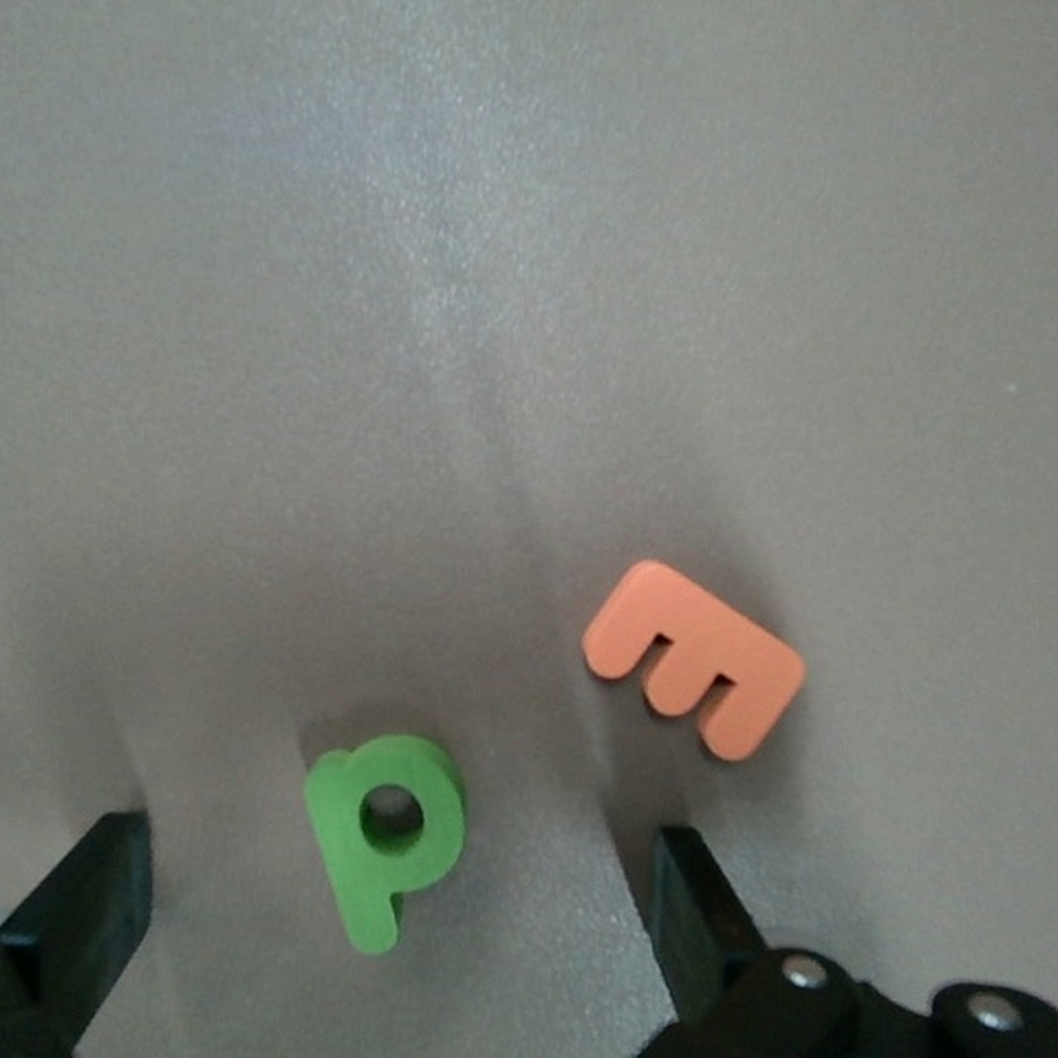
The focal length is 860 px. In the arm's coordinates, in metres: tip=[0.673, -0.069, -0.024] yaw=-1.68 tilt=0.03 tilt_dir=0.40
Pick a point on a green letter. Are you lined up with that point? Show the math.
Green letter: at (384, 832)
Where the gripper would land: (400, 861)
Gap right in the picture ≈ -0.002 m
Gap up in the picture ≈ 0.014 m
Picture right, in the arm's axes = (cos(yaw), sin(yaw)) = (cos(-1.68), sin(-1.68)) = (-0.109, -0.994)
Picture up, in the arm's axes = (-sin(yaw), cos(yaw)) = (0.994, -0.109)
Move = gap right · picture right + gap up · picture up = -0.002 · (-0.109, -0.994) + 0.014 · (0.994, -0.109) = (0.014, 0.000) m
Target = tip + move = (0.673, -0.069) + (0.014, 0.000) = (0.687, -0.069) m
Distance to move = √(0.014² + 0.000²) = 0.014 m
Lined up (within 0.02 m)? 0.014 < 0.02, so yes
